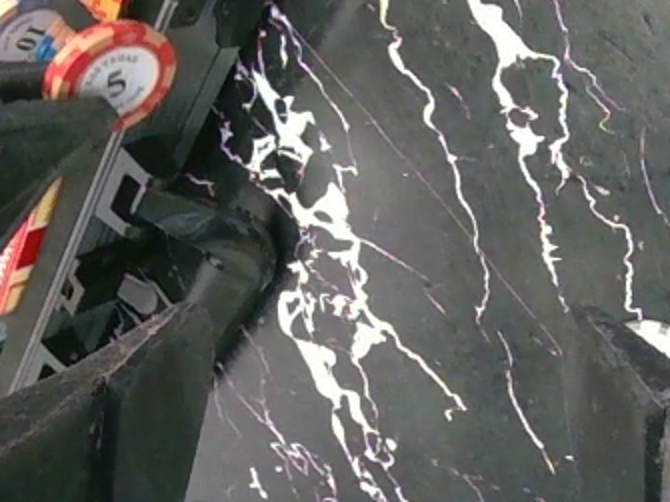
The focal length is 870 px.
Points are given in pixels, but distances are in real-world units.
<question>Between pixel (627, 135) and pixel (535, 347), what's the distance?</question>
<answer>8 centimetres</answer>
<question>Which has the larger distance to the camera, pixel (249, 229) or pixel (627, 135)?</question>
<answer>pixel (249, 229)</answer>
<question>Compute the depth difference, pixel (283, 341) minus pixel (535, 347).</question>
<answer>8 centimetres</answer>
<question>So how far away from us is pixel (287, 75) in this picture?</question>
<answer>32 centimetres</answer>
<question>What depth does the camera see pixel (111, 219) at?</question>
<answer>33 centimetres</answer>
